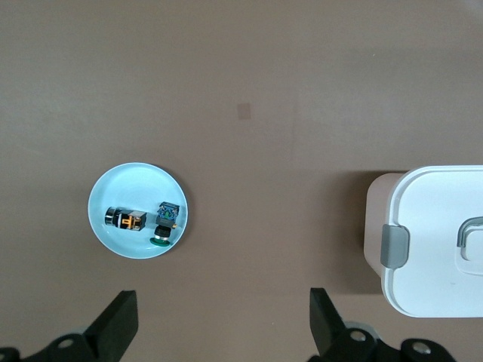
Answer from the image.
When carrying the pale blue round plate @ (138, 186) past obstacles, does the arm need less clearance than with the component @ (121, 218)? no
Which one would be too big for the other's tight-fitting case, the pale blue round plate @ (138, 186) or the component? the pale blue round plate
